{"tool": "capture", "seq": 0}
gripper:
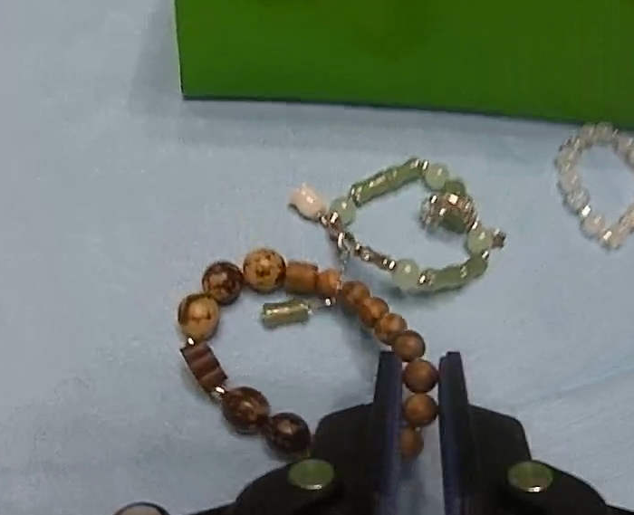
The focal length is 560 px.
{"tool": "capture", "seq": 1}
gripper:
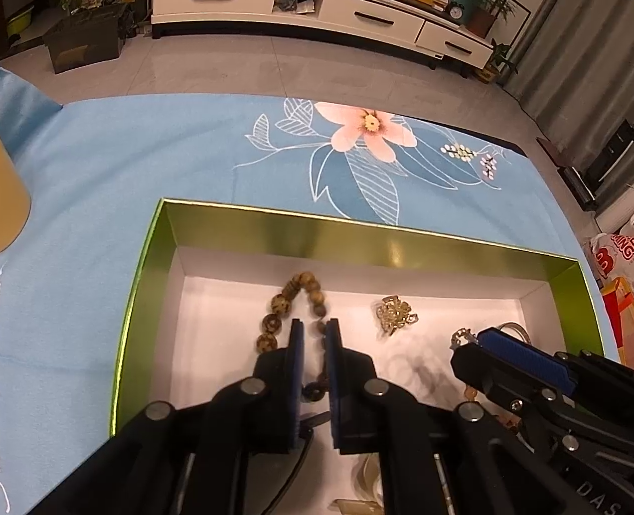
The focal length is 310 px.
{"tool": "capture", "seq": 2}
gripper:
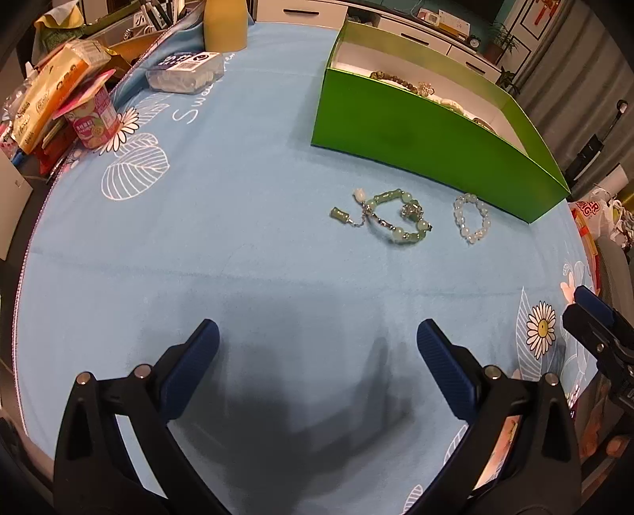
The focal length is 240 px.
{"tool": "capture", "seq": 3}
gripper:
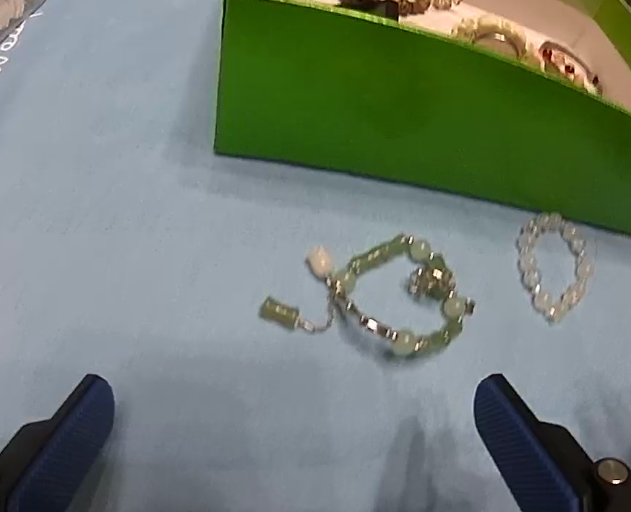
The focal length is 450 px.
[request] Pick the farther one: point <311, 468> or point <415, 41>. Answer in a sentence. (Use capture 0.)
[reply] Of the pair point <311, 468> and point <415, 41>, the one farther out is point <415, 41>.
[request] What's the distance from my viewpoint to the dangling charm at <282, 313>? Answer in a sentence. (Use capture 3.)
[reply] In camera coordinates, the dangling charm at <282, 313> has a depth of 14.2 cm.
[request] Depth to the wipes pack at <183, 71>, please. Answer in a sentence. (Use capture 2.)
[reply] Measured from the camera, the wipes pack at <183, 71> is 17.6 cm away.
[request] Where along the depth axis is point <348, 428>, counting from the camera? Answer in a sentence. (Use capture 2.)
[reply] The camera sees point <348, 428> at a depth of 11.2 cm.
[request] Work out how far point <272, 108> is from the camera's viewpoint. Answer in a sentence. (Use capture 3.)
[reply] The distance between the lens and point <272, 108> is 14.9 cm.
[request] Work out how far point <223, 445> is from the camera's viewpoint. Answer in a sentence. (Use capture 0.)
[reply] Measured from the camera, point <223, 445> is 13.4 cm away.
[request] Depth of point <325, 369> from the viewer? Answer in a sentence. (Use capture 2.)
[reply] The depth of point <325, 369> is 12.5 cm.
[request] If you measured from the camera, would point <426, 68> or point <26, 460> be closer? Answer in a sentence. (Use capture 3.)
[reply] Point <426, 68> and point <26, 460> differ in depth, and the closer of them is point <26, 460>.
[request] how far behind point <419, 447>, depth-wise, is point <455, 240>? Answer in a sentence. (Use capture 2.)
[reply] Point <455, 240> sits deeper in the scene than point <419, 447>, by 6.7 cm.
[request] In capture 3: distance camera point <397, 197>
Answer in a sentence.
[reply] Measured from the camera, point <397, 197> is 18.1 cm away.
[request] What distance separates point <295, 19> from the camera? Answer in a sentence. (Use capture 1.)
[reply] Seen from the camera, point <295, 19> lies at a depth of 119.7 cm.
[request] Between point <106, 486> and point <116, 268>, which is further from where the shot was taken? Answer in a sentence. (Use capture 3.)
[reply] Comparing point <116, 268> with point <106, 486>, the object at greater depth is point <116, 268>.
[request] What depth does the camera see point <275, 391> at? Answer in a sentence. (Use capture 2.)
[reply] The distance from the camera to point <275, 391> is 11.6 cm.
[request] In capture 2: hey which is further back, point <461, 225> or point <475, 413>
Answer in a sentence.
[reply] As for point <461, 225> and point <475, 413>, the farther away is point <461, 225>.
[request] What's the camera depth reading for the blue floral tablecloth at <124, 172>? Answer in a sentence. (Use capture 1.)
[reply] From the lens, the blue floral tablecloth at <124, 172> is about 19.4 cm away.
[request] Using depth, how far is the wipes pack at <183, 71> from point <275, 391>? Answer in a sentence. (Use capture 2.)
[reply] Between the wipes pack at <183, 71> and point <275, 391>, the distance is 29.8 cm.
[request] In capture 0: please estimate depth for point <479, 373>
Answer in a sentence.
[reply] The range from the camera to point <479, 373> is 15.0 cm.
